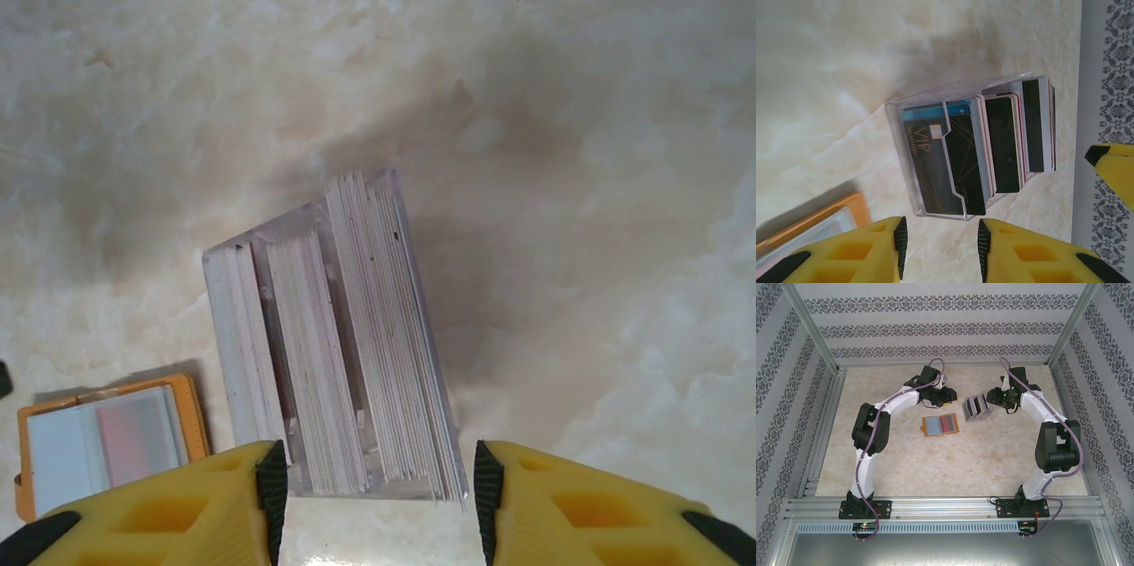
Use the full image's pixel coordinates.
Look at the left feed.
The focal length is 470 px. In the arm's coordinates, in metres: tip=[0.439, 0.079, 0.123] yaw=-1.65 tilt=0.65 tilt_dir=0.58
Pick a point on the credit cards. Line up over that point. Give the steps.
Credit cards: pixel (343, 354)
Where the gripper would land: (430, 429)
Offset right in the picture ~ -0.032 m
Offset up in the picture ~ 0.017 m
Picture right, in the arm's axes = (cos(yaw), sin(yaw)) = (cos(-1.65), sin(-1.65)) = (-0.079, -0.997)
Picture up, in the arm's axes = (-sin(yaw), cos(yaw)) = (0.997, -0.079)
Move = offset right * picture right + offset up * picture up = -0.032 * (-0.079, -0.997) + 0.017 * (0.997, -0.079) = (0.019, 0.031) m
Target = tip + move = (0.439, 0.079) + (0.019, 0.031) = (0.458, 0.110) m
Length of the move = sqrt(0.019**2 + 0.031**2) = 0.036 m
Already lined up (within 0.02 m)? 0.036 >= 0.02, so no
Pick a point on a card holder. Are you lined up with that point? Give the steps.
Card holder: pixel (107, 437)
Where the gripper would land: (430, 429)
Offset right in the picture ~ -0.221 m
Offset up in the picture ~ -0.043 m
Picture right, in the arm's axes = (cos(yaw), sin(yaw)) = (cos(-1.65), sin(-1.65)) = (-0.079, -0.997)
Picture up, in the arm's axes = (-sin(yaw), cos(yaw)) = (0.997, -0.079)
Move = offset right * picture right + offset up * picture up = -0.221 * (-0.079, -0.997) + (-0.043) * (0.997, -0.079) = (-0.025, 0.224) m
Target = tip + move = (0.439, 0.079) + (-0.025, 0.224) = (0.414, 0.303) m
Length of the move = sqrt((-0.025)**2 + 0.224**2) = 0.225 m
Lined up (within 0.02 m)? 0.225 >= 0.02, so no
